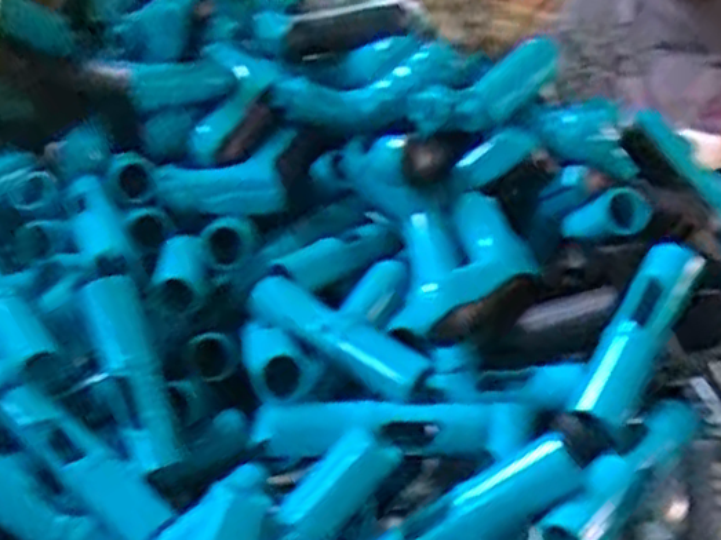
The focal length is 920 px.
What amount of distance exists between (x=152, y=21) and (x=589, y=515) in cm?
48.5

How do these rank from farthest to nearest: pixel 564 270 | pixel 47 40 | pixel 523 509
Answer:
1. pixel 47 40
2. pixel 564 270
3. pixel 523 509

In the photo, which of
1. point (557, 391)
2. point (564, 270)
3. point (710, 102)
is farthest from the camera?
point (710, 102)

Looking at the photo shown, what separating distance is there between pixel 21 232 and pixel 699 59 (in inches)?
39.04

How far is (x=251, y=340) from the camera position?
0.571 metres

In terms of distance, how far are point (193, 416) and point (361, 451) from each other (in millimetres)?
139

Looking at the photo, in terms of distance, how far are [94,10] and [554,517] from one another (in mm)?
539

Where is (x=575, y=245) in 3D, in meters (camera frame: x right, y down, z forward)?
(0.136, -0.015, 0.580)

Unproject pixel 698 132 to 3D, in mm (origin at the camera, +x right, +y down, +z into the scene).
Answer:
(469, -191, 1270)

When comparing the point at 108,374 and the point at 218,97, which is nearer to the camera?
the point at 108,374

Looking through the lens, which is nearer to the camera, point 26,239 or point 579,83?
point 26,239

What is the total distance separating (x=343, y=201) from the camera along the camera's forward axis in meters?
0.685

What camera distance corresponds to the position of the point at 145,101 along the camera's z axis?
0.673 m

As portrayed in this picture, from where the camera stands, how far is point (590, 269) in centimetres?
58.1

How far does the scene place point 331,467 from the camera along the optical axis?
19.18 inches

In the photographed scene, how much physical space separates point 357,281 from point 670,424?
232 mm

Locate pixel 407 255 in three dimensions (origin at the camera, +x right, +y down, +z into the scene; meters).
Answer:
(0.032, -0.010, 0.621)

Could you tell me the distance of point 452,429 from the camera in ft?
1.689

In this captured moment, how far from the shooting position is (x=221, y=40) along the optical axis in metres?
0.715

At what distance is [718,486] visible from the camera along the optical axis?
431 millimetres

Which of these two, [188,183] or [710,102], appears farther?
[710,102]

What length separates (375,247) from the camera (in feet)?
2.139

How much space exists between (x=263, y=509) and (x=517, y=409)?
0.489ft
